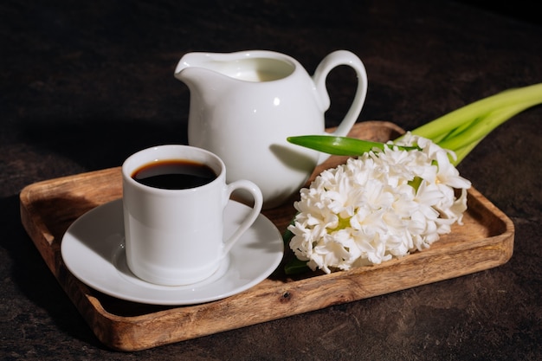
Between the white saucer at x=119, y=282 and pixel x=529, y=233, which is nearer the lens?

the white saucer at x=119, y=282

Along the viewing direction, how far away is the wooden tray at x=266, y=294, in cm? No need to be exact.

~69 cm

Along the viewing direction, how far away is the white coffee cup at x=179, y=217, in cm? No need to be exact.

~67 cm

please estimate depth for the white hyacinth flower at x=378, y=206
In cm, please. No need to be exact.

~70 cm

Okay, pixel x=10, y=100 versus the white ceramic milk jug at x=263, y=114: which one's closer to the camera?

the white ceramic milk jug at x=263, y=114

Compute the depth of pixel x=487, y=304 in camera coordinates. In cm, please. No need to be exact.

~73 cm

